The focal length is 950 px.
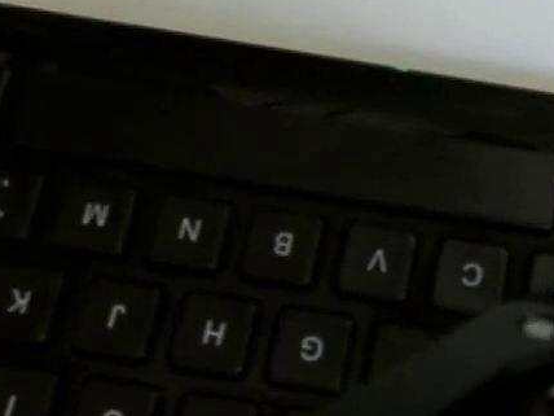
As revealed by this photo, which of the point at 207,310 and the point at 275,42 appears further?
the point at 275,42

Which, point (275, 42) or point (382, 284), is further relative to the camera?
point (275, 42)

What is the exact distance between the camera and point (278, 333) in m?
0.188

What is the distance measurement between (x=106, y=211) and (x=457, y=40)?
84 mm

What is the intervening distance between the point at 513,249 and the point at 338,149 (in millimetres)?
41

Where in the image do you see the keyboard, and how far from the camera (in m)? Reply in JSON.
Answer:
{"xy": [214, 331], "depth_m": 0.191}

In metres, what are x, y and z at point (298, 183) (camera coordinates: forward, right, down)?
(0.196, 0.005, -0.005)

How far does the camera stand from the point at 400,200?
0.628 ft

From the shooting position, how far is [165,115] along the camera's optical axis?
0.672 ft

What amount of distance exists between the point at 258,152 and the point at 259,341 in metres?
0.038

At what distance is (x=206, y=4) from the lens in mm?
227

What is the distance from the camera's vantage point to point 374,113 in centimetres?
20.0

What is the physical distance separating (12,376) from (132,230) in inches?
1.34

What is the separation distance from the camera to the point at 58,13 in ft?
0.760

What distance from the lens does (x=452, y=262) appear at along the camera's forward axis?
186 millimetres

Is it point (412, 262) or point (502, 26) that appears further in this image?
point (502, 26)

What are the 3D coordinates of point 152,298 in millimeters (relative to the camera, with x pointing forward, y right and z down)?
(194, -23, 17)

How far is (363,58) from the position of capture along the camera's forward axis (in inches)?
8.54
